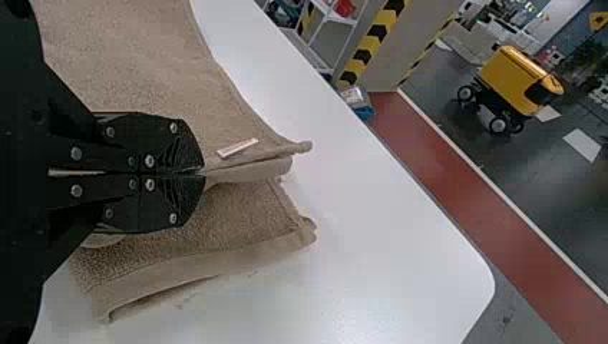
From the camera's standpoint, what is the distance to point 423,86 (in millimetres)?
3478

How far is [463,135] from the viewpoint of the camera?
9.839 ft

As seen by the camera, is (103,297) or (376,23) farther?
(376,23)

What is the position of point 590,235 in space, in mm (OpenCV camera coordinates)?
(2463, 570, 2702)

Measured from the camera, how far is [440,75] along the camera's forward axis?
410.9 cm

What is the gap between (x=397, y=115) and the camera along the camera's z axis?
2642 mm

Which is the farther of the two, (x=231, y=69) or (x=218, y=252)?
(x=231, y=69)

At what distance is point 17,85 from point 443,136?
2.978m

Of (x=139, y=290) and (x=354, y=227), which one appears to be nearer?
(x=139, y=290)

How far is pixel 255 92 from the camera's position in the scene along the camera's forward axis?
0.389 m

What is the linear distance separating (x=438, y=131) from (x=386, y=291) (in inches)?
109.40

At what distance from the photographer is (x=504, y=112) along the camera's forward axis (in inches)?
132.52

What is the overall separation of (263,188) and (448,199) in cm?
206.8

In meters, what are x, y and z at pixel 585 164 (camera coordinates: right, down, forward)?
(3.914, -0.093, 4.358)

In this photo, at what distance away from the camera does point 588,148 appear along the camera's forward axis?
16.872 ft

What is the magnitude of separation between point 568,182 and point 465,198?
2.162 meters

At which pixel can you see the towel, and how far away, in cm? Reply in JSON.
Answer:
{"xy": [135, 65], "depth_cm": 30.8}

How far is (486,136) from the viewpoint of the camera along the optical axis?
128.46 inches
